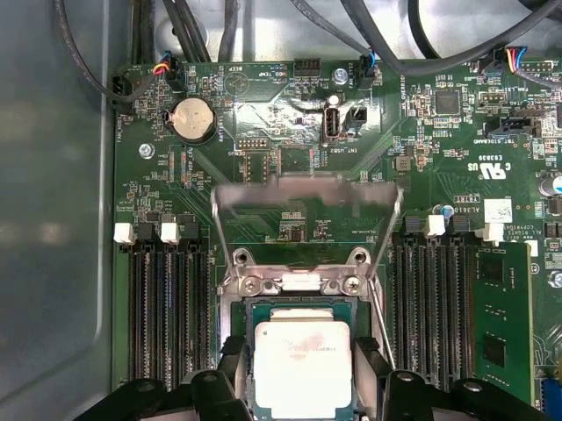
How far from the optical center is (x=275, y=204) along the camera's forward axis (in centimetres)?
16.7

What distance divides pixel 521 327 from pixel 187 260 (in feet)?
0.462

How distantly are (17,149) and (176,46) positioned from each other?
106mm

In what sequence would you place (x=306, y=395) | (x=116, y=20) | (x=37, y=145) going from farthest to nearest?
(x=116, y=20)
(x=306, y=395)
(x=37, y=145)

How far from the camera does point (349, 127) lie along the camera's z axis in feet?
0.546

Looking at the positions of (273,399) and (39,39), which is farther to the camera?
(273,399)

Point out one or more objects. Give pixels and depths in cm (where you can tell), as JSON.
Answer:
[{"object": "cpu cover", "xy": [262, 195], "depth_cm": 16.7}, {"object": "thin wire locking lever", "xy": [380, 316]}]

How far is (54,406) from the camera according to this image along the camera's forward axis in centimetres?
12.9

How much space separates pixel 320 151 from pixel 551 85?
0.106m

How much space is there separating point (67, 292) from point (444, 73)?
196mm

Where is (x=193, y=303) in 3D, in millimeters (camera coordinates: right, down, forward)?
(-40, 42, 163)

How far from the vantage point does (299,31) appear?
0.185 m

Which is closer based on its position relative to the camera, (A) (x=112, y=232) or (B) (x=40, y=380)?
(B) (x=40, y=380)

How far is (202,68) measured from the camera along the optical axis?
171mm

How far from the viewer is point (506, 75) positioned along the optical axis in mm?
168

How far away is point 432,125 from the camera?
167 millimetres

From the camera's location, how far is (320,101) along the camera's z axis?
0.169 m

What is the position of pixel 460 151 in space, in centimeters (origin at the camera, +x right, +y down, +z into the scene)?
(8.7, -3.0, 16.6)
